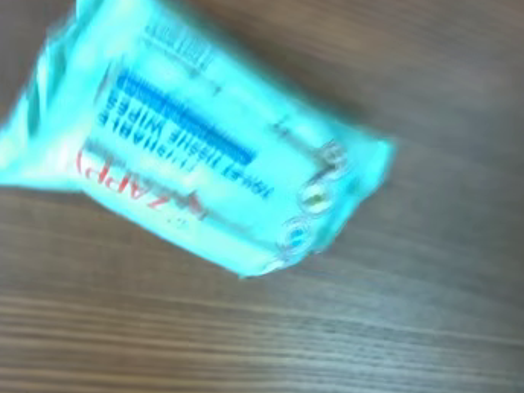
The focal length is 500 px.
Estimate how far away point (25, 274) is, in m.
0.200
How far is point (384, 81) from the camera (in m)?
0.197
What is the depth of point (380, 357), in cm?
27.6
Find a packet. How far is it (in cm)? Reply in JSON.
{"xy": [153, 124], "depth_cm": 14.5}
